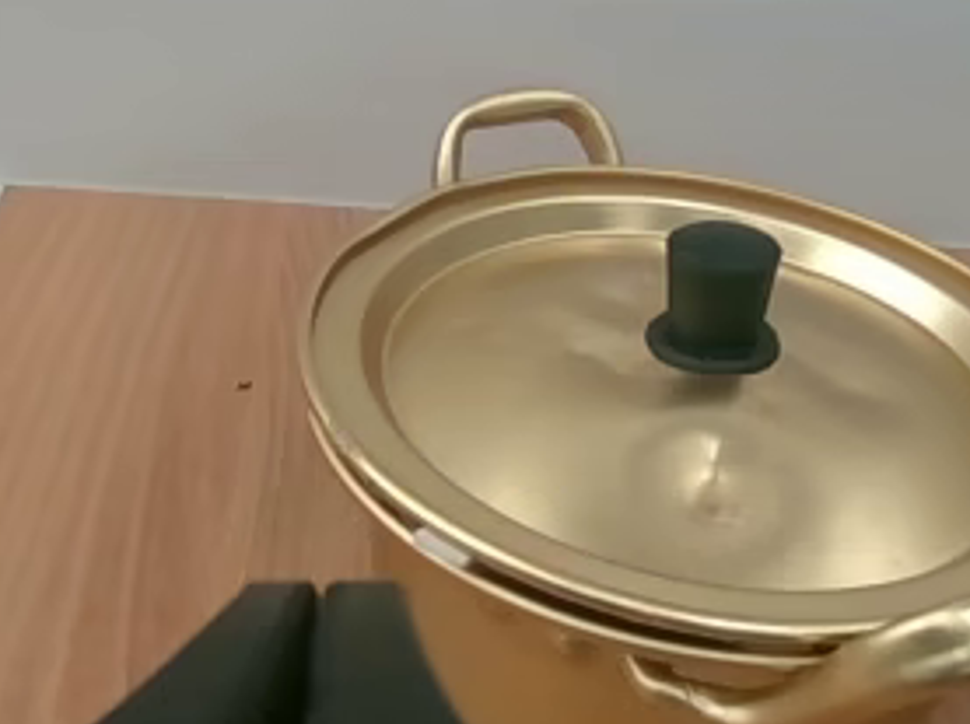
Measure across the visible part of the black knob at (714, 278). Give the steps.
Actual size ≈ 3.2 cm
Edges: (711, 376), (716, 222)
Size in pixels = √((716 − 711)² + (376 − 222)²) = 154 px
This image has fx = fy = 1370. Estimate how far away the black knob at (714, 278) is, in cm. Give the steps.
Depth = focal length × actual size / size in pixels = 1370 × 3.2 / 154 = 28.5 cm
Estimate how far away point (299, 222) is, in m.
0.48
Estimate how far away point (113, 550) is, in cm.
33.3
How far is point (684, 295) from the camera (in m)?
0.28
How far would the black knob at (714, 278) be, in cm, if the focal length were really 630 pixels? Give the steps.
Depth = focal length × actual size / size in pixels = 630 × 3.2 / 154 = 13.1 cm
